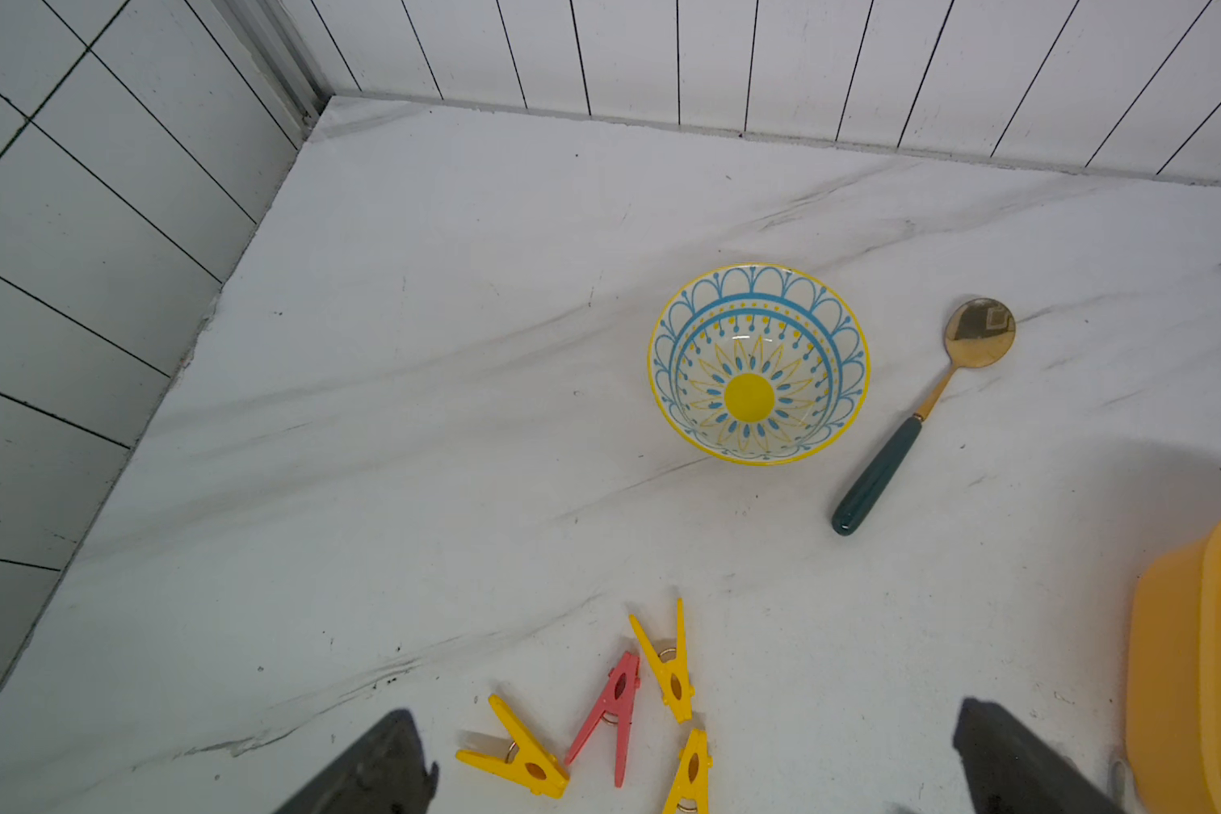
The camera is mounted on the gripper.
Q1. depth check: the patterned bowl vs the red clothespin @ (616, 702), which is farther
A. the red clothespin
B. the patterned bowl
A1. B. the patterned bowl

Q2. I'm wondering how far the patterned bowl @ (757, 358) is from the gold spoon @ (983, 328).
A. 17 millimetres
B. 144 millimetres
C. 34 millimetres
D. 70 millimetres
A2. B. 144 millimetres

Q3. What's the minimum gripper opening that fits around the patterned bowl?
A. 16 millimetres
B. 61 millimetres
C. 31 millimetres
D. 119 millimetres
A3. D. 119 millimetres

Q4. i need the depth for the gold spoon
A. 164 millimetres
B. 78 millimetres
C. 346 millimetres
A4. C. 346 millimetres

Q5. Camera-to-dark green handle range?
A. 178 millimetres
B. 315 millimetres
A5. B. 315 millimetres

